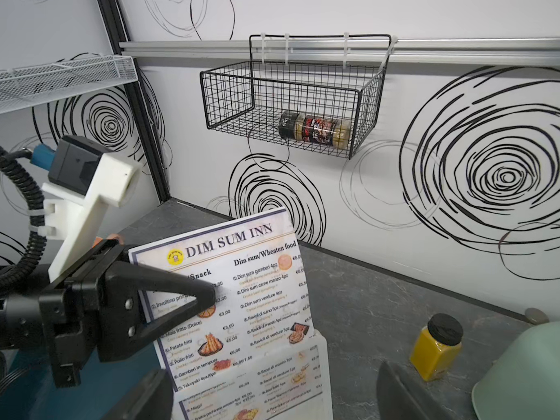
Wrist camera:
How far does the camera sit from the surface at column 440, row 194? 21.3 inches
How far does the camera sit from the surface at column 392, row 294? 22.8 inches
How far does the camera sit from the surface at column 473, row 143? 18.9 inches
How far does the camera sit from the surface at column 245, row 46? 21.8 inches
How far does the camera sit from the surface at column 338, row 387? 16.9 inches
